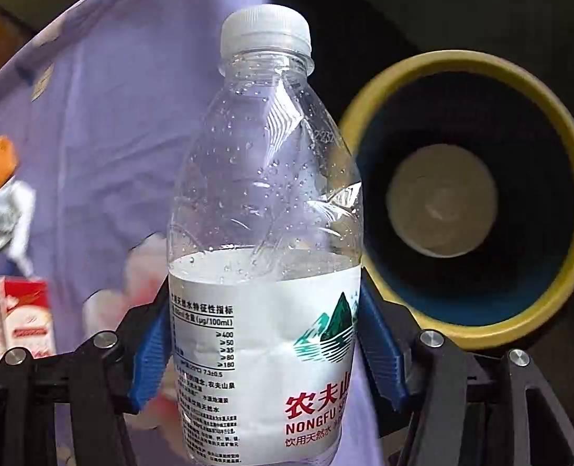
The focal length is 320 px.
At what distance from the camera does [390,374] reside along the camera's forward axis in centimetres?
7.7

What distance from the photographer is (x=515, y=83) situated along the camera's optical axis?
8.12 inches

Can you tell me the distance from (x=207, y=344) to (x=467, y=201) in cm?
35.3

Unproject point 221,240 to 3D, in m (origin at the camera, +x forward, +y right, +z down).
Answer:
(0.084, -0.017, 0.002)

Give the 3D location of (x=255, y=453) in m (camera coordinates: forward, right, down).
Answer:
(0.083, -0.008, 0.068)

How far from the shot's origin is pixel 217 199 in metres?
0.086

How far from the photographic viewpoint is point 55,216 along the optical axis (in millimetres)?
243

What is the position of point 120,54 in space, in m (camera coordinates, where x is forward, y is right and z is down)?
(0.241, -0.155, -0.165)

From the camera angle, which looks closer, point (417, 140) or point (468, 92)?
point (468, 92)

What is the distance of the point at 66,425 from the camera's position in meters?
0.222

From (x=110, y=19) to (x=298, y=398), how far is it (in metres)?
0.359

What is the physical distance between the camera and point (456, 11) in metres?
0.507

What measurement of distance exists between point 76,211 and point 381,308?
25.3 centimetres

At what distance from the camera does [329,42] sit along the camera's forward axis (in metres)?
0.887

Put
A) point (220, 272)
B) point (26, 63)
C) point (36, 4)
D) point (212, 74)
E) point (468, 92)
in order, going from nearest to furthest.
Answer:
point (220, 272), point (212, 74), point (468, 92), point (26, 63), point (36, 4)

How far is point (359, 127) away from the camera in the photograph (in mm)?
237

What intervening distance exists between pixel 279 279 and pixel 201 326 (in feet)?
0.083

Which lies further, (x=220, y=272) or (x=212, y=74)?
(x=212, y=74)

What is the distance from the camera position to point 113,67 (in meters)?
0.242

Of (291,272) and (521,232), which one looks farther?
(521,232)

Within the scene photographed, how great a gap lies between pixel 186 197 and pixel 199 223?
1.0 cm

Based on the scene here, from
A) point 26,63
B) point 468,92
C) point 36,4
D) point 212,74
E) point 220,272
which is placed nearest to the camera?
point 220,272
